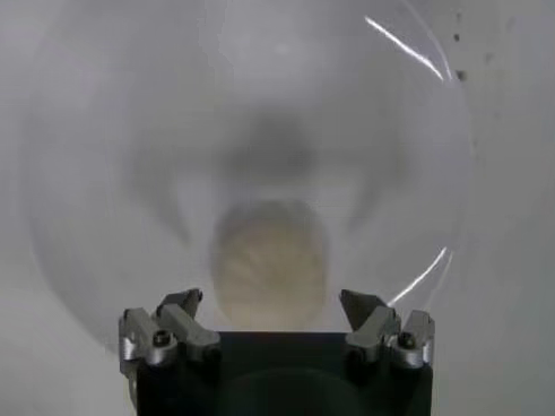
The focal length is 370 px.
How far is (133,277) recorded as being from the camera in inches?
9.81

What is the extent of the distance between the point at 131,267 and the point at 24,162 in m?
0.097

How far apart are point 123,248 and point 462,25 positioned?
0.307 meters

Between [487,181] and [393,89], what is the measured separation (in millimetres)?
107

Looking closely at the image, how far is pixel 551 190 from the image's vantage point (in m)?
0.311

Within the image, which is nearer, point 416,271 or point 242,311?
point 242,311

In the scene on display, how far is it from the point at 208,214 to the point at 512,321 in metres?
0.258

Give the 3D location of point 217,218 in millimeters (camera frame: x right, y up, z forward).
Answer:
(-44, -8, 266)

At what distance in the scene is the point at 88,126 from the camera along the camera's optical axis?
0.242 m

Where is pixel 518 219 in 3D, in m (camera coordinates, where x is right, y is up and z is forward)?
(0.192, -0.009, 0.307)

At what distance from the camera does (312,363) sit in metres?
0.145

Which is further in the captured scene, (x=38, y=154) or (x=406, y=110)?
(x=406, y=110)

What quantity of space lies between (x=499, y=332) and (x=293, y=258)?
0.182m

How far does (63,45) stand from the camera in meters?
0.229

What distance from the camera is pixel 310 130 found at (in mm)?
277

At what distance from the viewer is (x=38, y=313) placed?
25.1cm

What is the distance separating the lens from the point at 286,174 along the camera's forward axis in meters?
0.275

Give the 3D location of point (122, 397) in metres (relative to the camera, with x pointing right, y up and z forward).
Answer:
(-0.113, -0.138, 0.261)

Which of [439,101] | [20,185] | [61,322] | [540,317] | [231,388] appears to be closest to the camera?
[231,388]

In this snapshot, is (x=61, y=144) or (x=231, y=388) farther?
(x=61, y=144)

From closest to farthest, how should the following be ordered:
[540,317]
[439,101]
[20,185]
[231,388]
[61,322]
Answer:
[231,388] → [20,185] → [61,322] → [439,101] → [540,317]

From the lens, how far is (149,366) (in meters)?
0.136

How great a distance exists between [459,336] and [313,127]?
202mm
